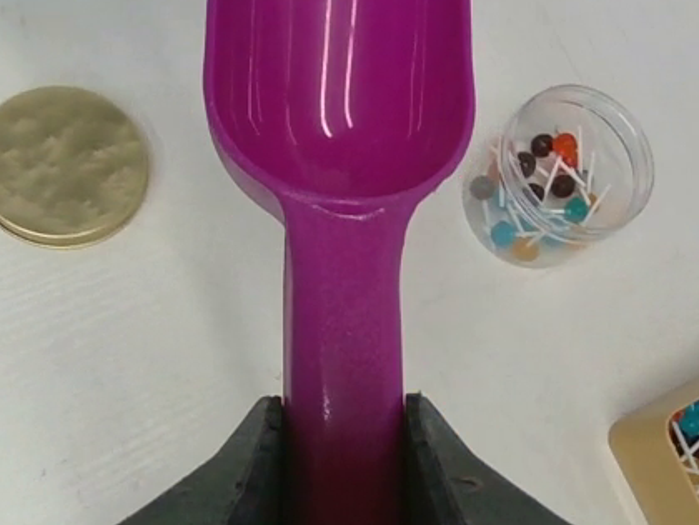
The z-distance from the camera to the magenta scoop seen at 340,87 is 156 millimeters.
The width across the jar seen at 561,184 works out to 101 millimeters.
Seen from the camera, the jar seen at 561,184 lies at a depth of 413 millimeters.
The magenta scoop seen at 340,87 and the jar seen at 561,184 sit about 286 millimeters from each other.
